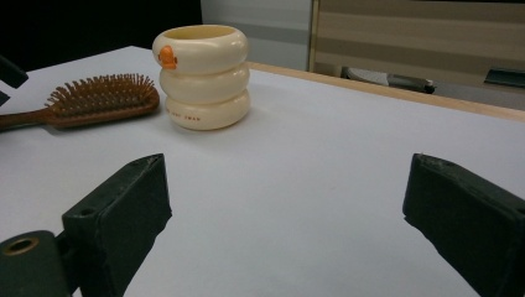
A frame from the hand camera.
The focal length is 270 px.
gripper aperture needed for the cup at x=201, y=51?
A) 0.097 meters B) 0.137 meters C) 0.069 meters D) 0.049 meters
A) 0.097 meters
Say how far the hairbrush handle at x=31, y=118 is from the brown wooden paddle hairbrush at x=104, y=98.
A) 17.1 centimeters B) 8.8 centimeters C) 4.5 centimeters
B) 8.8 centimeters
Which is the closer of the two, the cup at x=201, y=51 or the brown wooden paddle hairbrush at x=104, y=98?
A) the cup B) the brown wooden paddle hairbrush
A) the cup
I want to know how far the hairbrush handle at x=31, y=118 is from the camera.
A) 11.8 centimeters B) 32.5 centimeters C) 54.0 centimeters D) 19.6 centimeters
B) 32.5 centimeters
